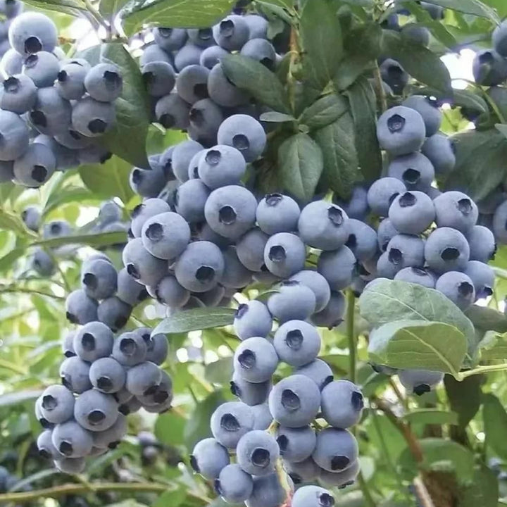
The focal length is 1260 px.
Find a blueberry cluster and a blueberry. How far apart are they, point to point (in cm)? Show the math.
Blueberry cluster: at (279, 415), depth ≈ 40.2 cm
Blueberry: at (294, 401), depth ≈ 40.2 cm
Gap in the image plane ≈ 0.7 cm
Depth gap = 40.2 - 40.2 = 0.0 cm
Total distance = sqrt(gap in the image plane^2 + depth gap^2) = sqrt(0.7^2 + 0.0^2) = 0.7 cm
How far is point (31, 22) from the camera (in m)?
0.49
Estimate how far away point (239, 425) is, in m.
0.41
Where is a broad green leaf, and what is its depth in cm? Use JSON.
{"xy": [412, 306], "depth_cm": 41.0}
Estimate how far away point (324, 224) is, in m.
0.44
